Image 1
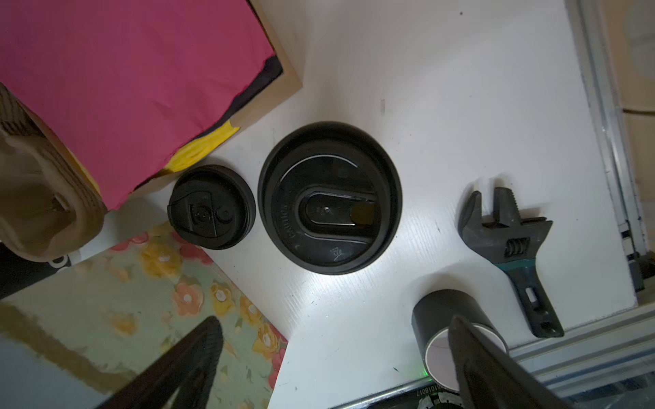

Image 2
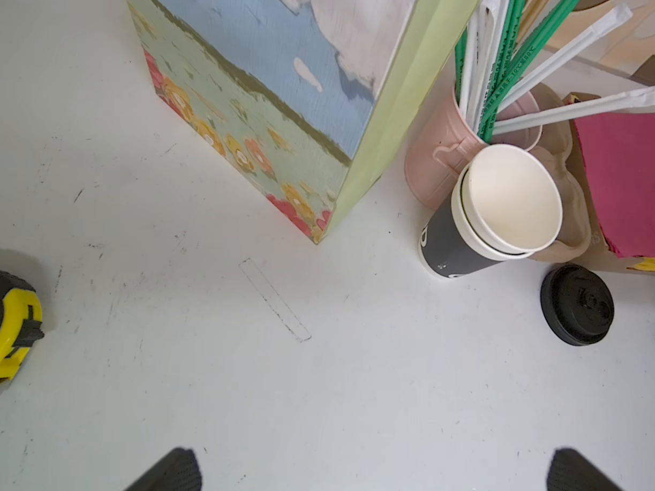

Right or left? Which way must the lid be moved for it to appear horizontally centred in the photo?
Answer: left
